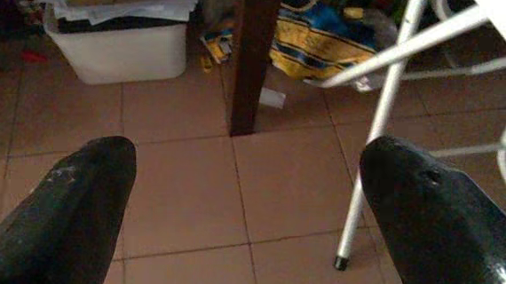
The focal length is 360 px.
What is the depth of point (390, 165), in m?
0.086
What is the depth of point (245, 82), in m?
0.743
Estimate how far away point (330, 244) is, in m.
0.793
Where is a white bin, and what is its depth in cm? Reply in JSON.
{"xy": [133, 54], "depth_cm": 90.2}
